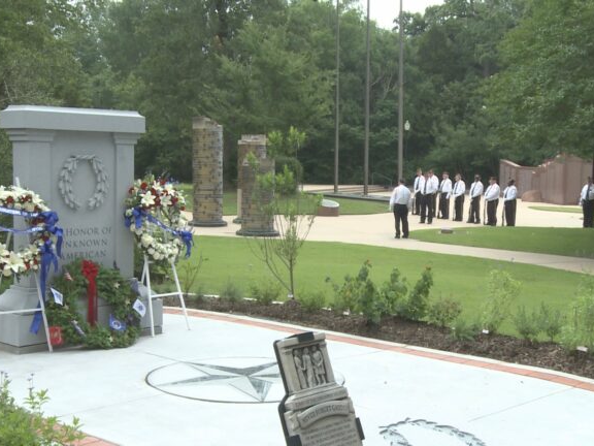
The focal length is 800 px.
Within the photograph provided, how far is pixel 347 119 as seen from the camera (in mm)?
66446

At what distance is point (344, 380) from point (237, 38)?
138ft

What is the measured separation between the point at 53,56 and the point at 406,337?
16.9 m

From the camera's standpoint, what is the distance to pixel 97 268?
8850 millimetres

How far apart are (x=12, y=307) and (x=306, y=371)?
5457 mm

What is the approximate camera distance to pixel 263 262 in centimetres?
1727

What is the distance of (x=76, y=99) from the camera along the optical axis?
43.7 meters

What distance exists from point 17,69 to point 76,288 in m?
9.45

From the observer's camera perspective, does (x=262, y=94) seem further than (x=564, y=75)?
Yes

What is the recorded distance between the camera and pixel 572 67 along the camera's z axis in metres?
18.7

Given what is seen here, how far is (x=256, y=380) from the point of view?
24.0 feet

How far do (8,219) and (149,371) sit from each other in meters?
5.09

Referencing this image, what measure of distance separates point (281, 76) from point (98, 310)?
37.0 meters

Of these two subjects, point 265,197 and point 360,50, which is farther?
point 360,50

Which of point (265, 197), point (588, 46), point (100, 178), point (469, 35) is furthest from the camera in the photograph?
point (469, 35)

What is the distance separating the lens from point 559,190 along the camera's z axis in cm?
4928

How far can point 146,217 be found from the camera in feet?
31.0

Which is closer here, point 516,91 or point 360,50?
point 516,91

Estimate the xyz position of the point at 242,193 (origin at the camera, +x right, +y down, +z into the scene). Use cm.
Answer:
(-172, -93, 2552)

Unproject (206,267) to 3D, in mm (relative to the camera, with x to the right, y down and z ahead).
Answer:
(-1815, 903, 16161)

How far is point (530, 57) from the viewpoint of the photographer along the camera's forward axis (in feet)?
71.9

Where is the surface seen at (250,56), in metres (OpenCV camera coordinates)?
(-2.69, -9.55, 46.12)

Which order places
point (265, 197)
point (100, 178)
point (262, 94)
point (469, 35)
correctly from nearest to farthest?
point (100, 178) → point (265, 197) → point (262, 94) → point (469, 35)
